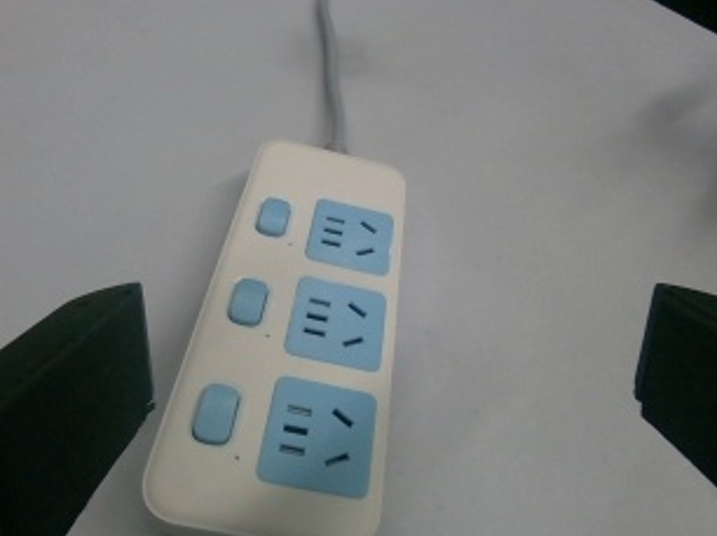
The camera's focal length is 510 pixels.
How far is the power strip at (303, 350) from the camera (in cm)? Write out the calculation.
Actual size ~ 7.1 cm
Opposite edges: (192, 338), (393, 360)
Apparent size = sqrt((393 - 192)**2 + (360 - 338)**2) = 202 px
Distance = focal length * actual size / apparent size = 510 * 7.1 / 202 = 17.9 cm
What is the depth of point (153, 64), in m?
0.296
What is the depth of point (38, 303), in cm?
19.9
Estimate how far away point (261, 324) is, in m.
0.185
